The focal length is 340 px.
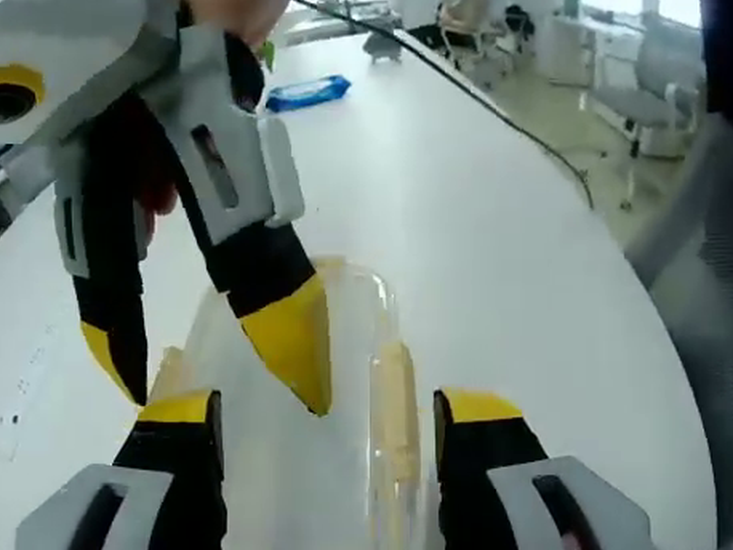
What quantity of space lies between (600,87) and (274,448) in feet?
10.626

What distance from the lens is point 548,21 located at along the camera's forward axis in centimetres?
235.9

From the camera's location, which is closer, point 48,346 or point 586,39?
point 48,346

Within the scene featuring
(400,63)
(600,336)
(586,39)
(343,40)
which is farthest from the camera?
(586,39)

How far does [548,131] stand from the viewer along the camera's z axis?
2061mm

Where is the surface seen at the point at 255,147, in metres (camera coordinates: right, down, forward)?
(-0.031, -0.035, 0.086)

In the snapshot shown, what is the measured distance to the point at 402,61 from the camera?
808 millimetres

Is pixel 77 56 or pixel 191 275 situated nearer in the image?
pixel 77 56

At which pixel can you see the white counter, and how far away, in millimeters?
[477, 234], 293 millimeters

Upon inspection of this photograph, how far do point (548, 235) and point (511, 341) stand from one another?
0.121 metres

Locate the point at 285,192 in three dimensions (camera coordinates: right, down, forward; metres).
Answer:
(-0.023, -0.023, 0.092)

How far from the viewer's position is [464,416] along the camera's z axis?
0.090 meters

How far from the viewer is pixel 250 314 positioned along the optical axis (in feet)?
0.318

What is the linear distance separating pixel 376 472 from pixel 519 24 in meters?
4.076

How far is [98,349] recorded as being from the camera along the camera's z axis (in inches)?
4.32

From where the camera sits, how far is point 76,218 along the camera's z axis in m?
0.095

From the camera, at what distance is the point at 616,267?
0.238 metres

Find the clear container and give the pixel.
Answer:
(317, 456)

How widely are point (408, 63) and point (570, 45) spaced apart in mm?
2953
